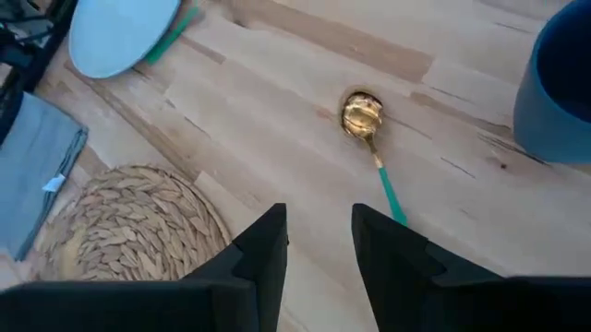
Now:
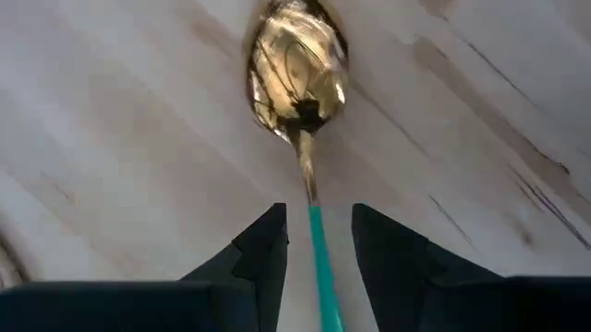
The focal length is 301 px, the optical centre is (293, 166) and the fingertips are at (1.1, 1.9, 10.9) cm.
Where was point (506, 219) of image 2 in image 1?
[488, 160]
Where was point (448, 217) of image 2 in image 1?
[455, 166]
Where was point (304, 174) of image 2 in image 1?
[374, 156]
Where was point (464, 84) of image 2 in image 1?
[440, 105]
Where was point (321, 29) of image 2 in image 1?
[370, 103]
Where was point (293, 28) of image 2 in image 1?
[358, 105]
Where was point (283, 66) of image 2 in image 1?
[356, 119]
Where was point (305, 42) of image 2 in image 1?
[364, 109]
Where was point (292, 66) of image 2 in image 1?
[360, 118]
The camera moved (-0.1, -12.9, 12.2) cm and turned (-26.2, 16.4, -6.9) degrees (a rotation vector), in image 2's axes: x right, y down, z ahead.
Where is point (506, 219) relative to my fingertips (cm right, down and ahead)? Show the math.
In image 1: (488, 160)
Lens distortion: small
Without the rotation = (488, 160) rotated by (26.2, -16.4, 6.9) degrees = (401, 40)
Parallax in y = 40 - 219 = -179 px
Pixels from centre = 40 - 166 = -126 px
Depth = (focal length * move down - pixels from centre * move ahead) / parallax = (301 * (-12.9) - (-126) * 12.2) / (-179) = (-3882.9 - (-1537.2)) / (-179) = -2345.7 / (-179) = 13.1 cm
Right of the camera = (x - centre x) * depth / focal length = (506 - 293) * 13.1 / 301 = 9.3 cm
Down from the camera = (y - centre y) * depth / focal length = (219 - 166) * 13.1 / 301 = 2.3 cm
Offset = (right, down, depth) - fingertips = (9.3, 2.3, 13.1) - (1.1, 1.9, 10.9) = (8.2, 0.4, 2.2) cm
Would the fingertips close on that exact spot? no
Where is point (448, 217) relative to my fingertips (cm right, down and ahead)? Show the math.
In image 1: (455, 166)
Lens distortion: small
Without the rotation = (455, 166) rotated by (26.2, -16.4, 6.9) degrees = (372, 41)
Parallax in y = 41 - 217 = -176 px
Pixels from centre = 41 - 166 = -125 px
Depth = (focal length * move down - pixels from centre * move ahead) / parallax = (301 * (-12.9) - (-125) * 12.2) / (-176) = (-3882.9 - (-1525)) / (-176) = -2357.9 / (-176) = 13.4 cm
Right of the camera = (x - centre x) * depth / focal length = (448 - 293) * 13.4 / 301 = 6.9 cm
Down from the camera = (y - centre y) * depth / focal length = (217 - 166) * 13.4 / 301 = 2.3 cm
Offset = (right, down, depth) - fingertips = (6.9, 2.3, 13.4) - (1.1, 1.9, 10.9) = (5.8, 0.4, 2.5) cm
Would the fingertips close on that exact spot? no
